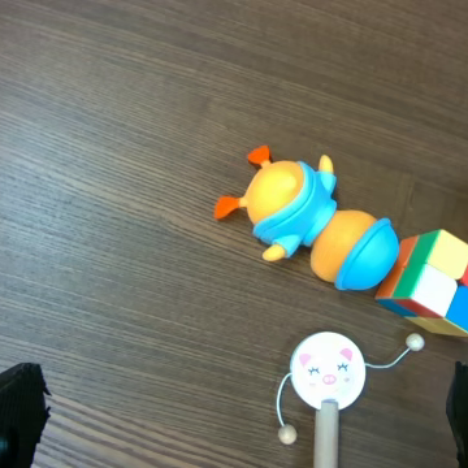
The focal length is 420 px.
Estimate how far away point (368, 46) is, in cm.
33.2
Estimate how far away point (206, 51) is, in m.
0.311
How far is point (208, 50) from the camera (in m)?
0.311
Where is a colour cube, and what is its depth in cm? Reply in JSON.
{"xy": [440, 285], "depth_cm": 25.3}
